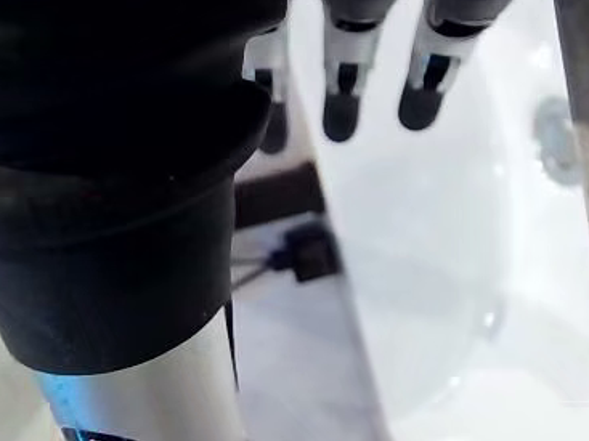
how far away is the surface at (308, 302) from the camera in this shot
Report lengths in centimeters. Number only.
51.6
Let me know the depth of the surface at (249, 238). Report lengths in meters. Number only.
0.494
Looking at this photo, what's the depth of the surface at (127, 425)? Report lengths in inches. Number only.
3.0
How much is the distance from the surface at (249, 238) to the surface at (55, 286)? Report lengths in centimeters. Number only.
43.0
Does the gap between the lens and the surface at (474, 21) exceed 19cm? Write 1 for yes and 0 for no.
0
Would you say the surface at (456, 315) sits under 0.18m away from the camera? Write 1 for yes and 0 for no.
0
